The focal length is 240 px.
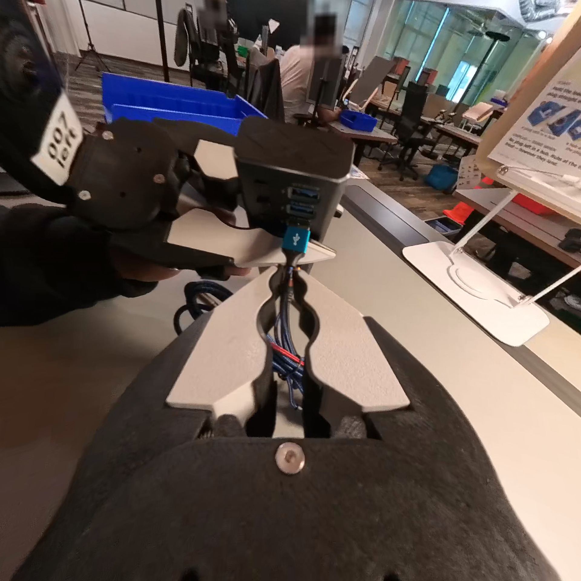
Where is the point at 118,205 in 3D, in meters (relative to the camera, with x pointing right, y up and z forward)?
(-0.099, 0.049, 0.141)

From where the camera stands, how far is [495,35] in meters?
4.217

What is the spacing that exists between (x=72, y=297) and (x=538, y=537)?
0.432 m

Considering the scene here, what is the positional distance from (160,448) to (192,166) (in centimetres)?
16.1

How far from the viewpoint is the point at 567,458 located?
0.248 m

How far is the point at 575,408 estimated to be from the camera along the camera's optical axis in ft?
0.962

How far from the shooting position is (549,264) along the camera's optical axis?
1.271 metres

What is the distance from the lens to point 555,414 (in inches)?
11.09

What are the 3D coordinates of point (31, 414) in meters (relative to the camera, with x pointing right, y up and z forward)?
(-0.188, -0.090, 0.177)

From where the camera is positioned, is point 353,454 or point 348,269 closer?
point 353,454

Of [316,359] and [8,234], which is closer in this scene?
[316,359]

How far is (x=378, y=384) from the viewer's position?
71 mm

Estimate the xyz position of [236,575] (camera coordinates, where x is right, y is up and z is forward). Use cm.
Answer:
(-0.8, -4.4, 3.7)

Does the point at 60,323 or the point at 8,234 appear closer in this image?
the point at 8,234

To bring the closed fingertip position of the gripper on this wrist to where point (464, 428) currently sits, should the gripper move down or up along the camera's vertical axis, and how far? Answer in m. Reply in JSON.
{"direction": "down", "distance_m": 0.048}

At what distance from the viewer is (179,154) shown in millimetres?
156

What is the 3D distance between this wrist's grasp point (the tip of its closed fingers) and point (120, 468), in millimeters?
119

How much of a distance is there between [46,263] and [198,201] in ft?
0.440

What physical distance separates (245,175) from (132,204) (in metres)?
0.079

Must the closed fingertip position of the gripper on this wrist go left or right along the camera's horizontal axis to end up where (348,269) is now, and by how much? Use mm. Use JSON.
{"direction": "right", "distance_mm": 93}

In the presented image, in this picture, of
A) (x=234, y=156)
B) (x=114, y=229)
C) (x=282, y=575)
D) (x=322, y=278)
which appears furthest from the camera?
(x=322, y=278)

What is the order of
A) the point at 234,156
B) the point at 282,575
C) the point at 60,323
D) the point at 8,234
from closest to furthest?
the point at 282,575 < the point at 234,156 < the point at 8,234 < the point at 60,323

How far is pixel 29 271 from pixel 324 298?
236 mm

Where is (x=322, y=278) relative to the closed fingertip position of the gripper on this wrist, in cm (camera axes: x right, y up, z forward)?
(4.9, 0.5, 20.3)

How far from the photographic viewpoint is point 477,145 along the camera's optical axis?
132.39 inches

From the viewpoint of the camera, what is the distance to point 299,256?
0.137 metres

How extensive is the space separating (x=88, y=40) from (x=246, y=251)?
625.3 cm
